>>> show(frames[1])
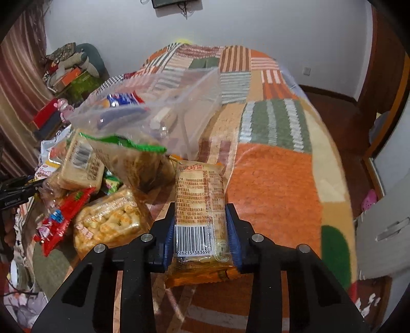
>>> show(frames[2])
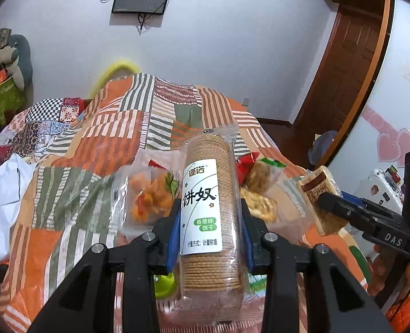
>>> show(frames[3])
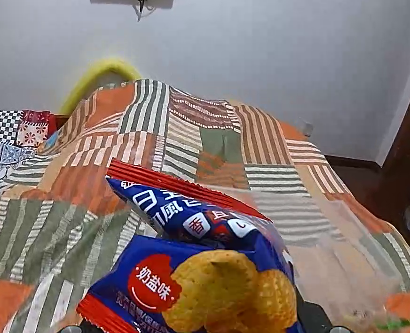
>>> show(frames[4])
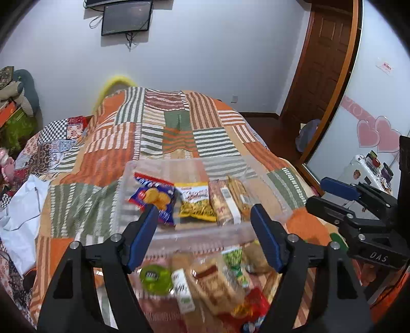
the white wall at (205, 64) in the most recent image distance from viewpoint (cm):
131.6
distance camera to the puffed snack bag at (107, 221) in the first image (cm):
11.2
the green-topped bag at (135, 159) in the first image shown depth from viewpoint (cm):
12.1
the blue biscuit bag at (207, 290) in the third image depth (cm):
7.2
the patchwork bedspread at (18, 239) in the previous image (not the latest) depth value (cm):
28.7
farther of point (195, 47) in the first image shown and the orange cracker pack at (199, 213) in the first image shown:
point (195, 47) in the first image shown
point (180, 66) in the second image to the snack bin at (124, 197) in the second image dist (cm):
144.1
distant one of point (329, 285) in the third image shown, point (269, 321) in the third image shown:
point (329, 285) in the third image shown
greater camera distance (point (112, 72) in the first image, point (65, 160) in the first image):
point (112, 72) in the first image
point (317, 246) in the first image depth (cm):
10.1
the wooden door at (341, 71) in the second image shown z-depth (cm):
128.6
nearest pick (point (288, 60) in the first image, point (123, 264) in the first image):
point (123, 264) in the first image
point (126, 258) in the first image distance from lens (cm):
6.1
